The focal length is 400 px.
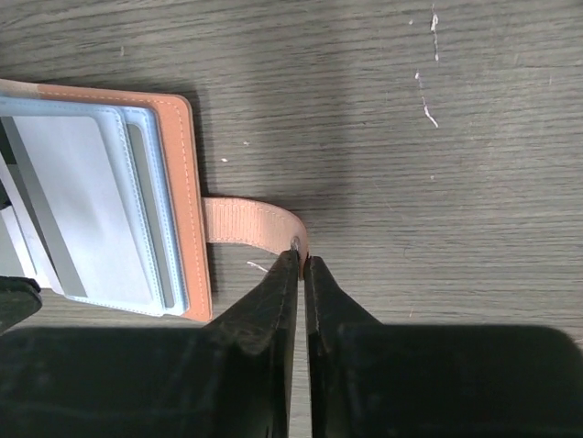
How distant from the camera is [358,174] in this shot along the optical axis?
148 mm

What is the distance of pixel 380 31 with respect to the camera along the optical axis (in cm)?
12.3

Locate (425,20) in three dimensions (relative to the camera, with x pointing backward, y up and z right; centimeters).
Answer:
(-12.0, 6.1, 4.1)

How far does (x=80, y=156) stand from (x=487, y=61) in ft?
0.486

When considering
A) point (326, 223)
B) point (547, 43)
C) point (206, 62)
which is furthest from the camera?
point (326, 223)

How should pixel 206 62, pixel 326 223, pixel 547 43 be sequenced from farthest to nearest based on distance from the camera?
pixel 326 223
pixel 206 62
pixel 547 43

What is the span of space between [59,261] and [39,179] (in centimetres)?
4.0

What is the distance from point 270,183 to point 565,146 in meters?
0.105

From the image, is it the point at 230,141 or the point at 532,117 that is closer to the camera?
the point at 532,117

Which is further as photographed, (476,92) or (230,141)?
(230,141)

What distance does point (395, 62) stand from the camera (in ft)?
0.417

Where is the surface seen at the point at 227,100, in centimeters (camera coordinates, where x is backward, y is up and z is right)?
(-14.4, 4.3, -2.3)

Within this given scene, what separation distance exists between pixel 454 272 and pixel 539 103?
2.82 inches

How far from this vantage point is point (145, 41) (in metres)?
0.139

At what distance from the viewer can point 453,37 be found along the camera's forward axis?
0.120m

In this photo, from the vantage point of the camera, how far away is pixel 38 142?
0.507ft

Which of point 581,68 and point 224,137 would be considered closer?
point 581,68

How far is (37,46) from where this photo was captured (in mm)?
147

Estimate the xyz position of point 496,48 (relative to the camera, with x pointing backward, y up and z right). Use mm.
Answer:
(-120, 53, 64)

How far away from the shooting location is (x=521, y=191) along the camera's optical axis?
0.140 m

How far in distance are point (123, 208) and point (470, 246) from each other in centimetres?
14.0

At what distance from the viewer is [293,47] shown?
0.429 ft

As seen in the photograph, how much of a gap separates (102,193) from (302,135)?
0.271ft
